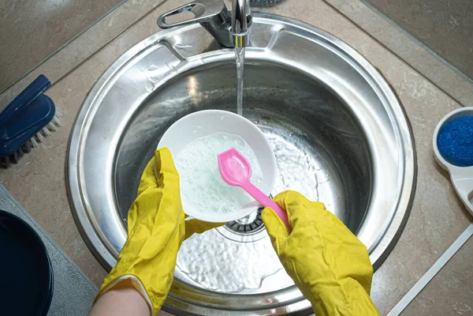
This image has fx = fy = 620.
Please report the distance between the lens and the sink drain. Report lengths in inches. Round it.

42 in

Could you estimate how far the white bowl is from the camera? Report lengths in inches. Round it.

38 in

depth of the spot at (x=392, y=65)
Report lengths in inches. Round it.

38 in

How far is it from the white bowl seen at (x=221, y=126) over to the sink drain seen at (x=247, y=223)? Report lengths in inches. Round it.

8 in

